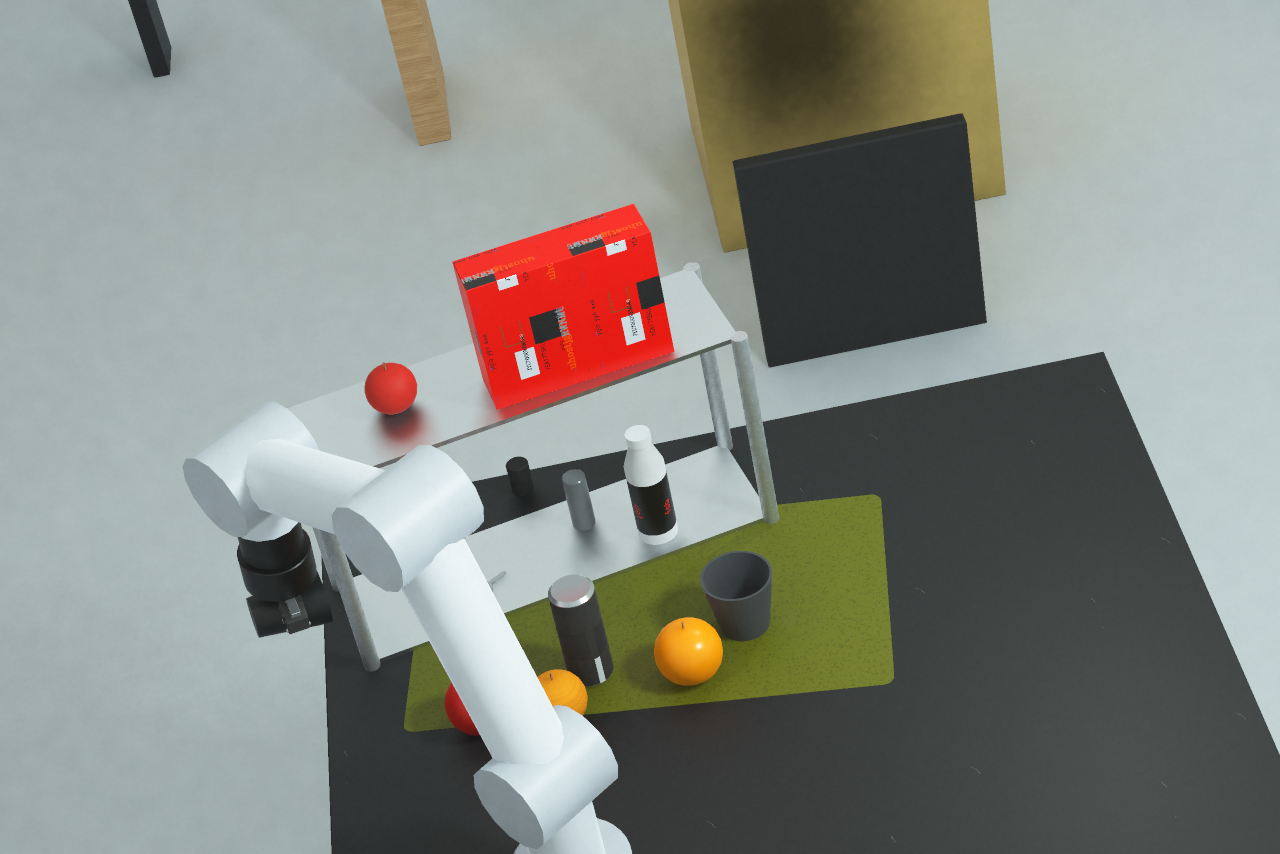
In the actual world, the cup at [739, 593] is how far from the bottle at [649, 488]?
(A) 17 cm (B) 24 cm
A
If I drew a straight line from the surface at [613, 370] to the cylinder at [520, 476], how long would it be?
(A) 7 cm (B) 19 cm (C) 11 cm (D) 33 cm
D
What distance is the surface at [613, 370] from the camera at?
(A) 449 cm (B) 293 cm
B
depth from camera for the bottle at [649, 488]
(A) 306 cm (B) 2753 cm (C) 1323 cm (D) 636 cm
A
